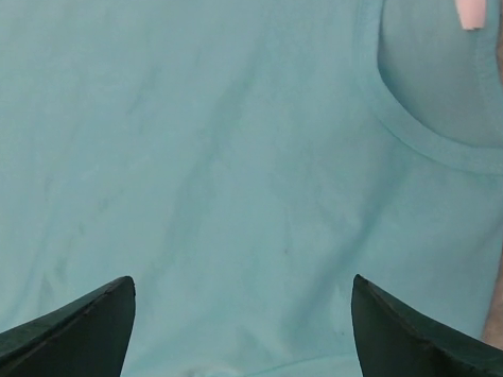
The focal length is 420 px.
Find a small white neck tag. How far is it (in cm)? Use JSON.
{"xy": [470, 4], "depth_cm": 24.9}
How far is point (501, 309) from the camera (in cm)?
25.7
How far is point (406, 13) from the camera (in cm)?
25.9
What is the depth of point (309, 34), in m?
0.276
